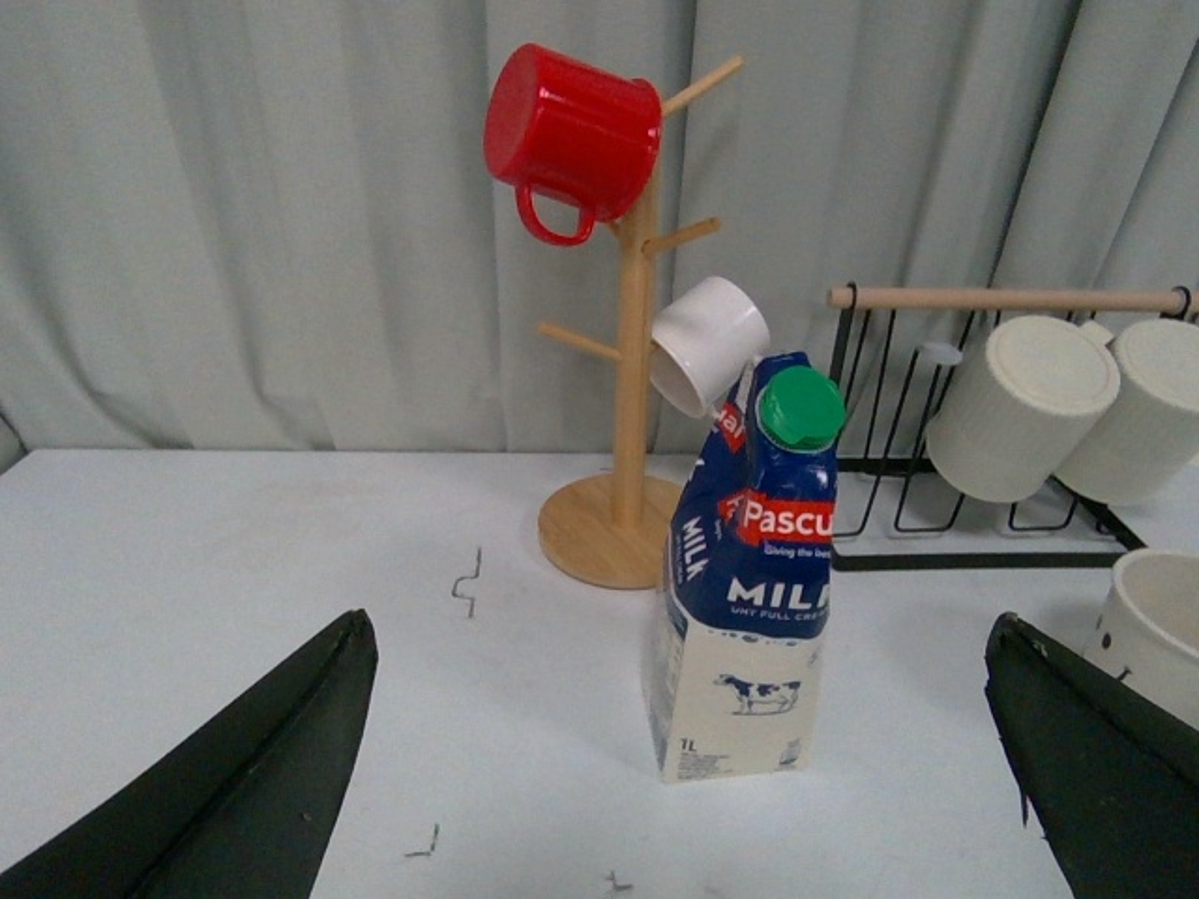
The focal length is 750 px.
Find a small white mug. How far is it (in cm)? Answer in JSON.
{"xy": [709, 332], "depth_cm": 46.6}
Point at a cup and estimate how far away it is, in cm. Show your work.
Pixel: (572, 132)
Opposite edges: (538, 236), (593, 67)
Size in pixels = √((593 - 538)² + (236 - 67)²) = 178 px
True size ≈ 8.4 cm
Depth = focal length × true size / size in pixels = 750 × 8.4 / 178 = 35.4 cm
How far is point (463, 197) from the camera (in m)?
0.50
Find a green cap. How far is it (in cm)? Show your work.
Pixel: (800, 411)
Opposite edges: (765, 391), (839, 428)
Size in pixels = √((839 - 765)² + (428 - 391)²) = 83 px
True size ≈ 3.0 cm
Depth = focal length × true size / size in pixels = 750 × 3.0 / 83 = 27.1 cm
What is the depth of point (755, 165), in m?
0.48
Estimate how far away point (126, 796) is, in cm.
6.6
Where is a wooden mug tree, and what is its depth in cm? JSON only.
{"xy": [602, 529], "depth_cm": 52.6}
